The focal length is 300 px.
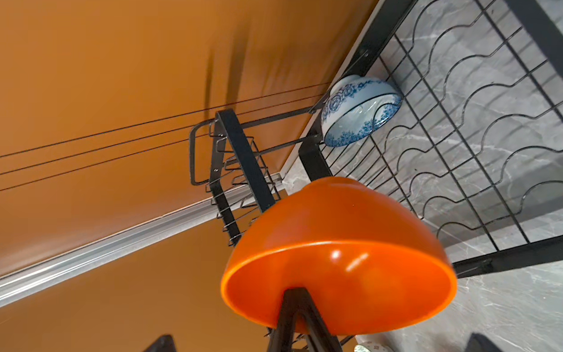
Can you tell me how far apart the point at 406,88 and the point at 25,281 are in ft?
2.675

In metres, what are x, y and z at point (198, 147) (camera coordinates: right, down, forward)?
(-0.146, -0.049, 0.580)

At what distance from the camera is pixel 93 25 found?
30.1 cm

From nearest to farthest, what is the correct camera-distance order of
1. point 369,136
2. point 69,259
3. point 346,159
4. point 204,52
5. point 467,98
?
point 467,98, point 204,52, point 369,136, point 346,159, point 69,259

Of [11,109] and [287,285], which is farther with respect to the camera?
[11,109]

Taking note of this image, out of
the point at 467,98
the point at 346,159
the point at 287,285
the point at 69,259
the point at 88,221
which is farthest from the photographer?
the point at 69,259

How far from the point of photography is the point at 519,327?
13.68 inches

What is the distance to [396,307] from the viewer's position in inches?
7.39

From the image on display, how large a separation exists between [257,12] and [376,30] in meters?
0.143

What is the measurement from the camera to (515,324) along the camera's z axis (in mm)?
351

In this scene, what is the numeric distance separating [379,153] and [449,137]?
0.109 metres

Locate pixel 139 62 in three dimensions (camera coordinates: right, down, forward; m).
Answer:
(-0.152, -0.117, 0.359)

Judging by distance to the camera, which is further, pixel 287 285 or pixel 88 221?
pixel 88 221

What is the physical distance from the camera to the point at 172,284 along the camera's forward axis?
77.9cm

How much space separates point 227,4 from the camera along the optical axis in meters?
0.336

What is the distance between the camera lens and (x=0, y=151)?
1.276 feet

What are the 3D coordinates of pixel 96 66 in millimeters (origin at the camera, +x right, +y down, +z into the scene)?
(-186, -105, 340)

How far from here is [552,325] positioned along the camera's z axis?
310 millimetres

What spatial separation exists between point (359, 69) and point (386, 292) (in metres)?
0.306

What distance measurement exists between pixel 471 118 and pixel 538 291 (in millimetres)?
203

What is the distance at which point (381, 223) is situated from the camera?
13.0 centimetres

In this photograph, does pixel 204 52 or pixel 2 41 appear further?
pixel 204 52

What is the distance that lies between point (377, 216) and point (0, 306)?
2.784 feet
